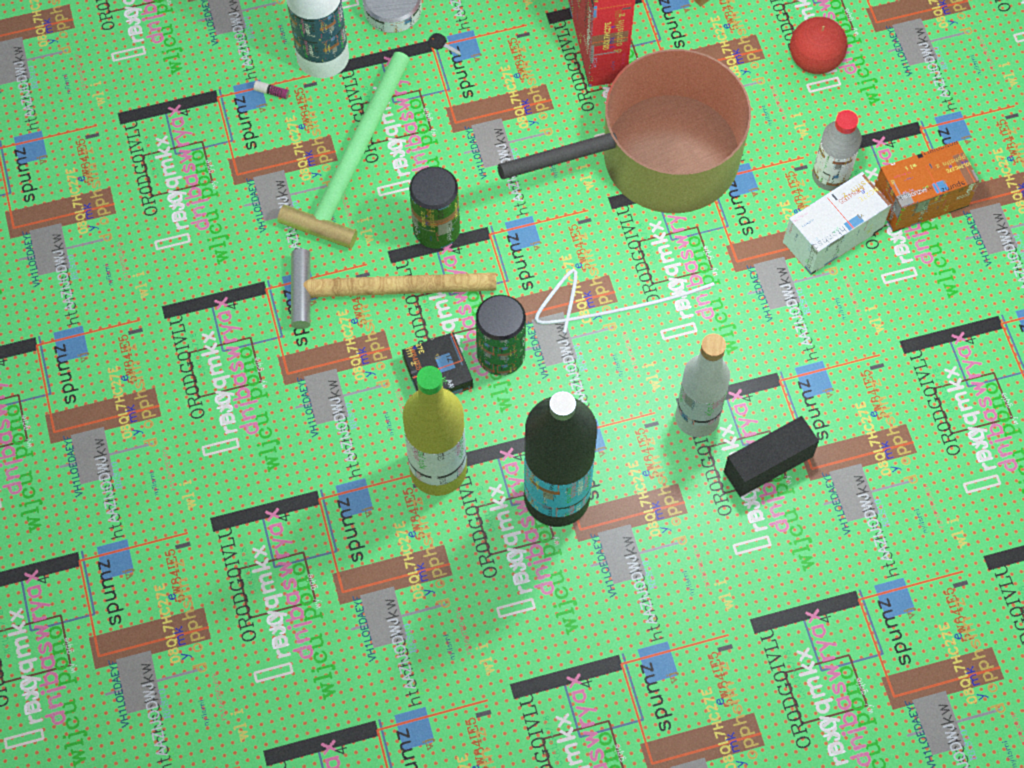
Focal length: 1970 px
The distance between the camera and the box @ column 442, row 358 comes out to nine feet.
The distance from the camera to the battery @ column 271, row 90 is nine feet.
Measured from the camera, the can @ column 435, row 207 is nine feet away.
From the lens, the spot at column 554, row 709 is about eight feet away.
